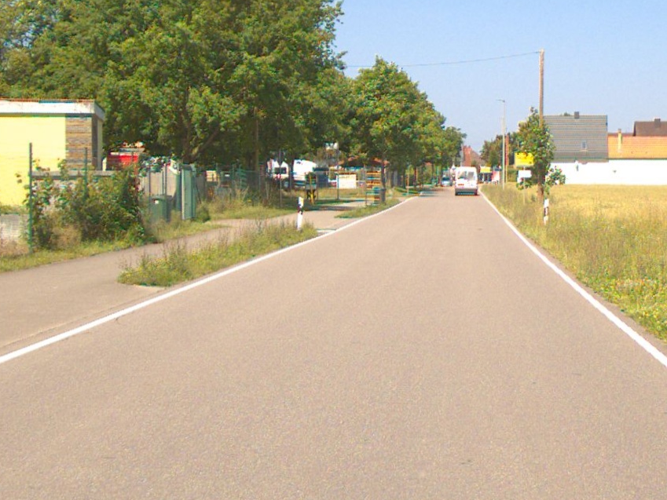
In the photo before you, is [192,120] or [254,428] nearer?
[254,428]

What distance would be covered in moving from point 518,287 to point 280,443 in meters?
11.4

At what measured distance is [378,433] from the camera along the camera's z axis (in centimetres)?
783

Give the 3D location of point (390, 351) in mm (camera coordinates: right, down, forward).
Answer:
(526, 892, 11775)

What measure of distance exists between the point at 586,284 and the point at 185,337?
332 inches

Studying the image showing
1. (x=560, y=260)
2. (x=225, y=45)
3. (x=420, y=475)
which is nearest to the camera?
(x=420, y=475)

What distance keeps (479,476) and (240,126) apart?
56.7 meters

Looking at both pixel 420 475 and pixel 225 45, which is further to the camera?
pixel 225 45

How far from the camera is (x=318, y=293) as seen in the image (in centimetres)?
1761

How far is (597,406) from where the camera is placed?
885cm

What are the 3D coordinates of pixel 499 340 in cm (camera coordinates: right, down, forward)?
(163, 86, 1249)

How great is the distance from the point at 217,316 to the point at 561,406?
259 inches

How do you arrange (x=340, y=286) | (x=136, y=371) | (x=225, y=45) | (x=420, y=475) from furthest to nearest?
(x=225, y=45) → (x=340, y=286) → (x=136, y=371) → (x=420, y=475)

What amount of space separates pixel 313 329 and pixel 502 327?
2031 mm

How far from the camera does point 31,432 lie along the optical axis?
8039 millimetres

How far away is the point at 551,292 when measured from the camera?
709 inches

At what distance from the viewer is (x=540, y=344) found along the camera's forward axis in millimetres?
12301

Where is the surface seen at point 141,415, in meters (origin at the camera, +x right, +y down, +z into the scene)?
(-1.25, 1.03, 8.54)

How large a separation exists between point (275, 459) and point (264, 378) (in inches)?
113

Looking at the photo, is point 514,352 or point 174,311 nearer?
point 514,352

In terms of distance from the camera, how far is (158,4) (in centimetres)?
5958

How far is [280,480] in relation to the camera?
264 inches

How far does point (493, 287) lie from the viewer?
1875cm
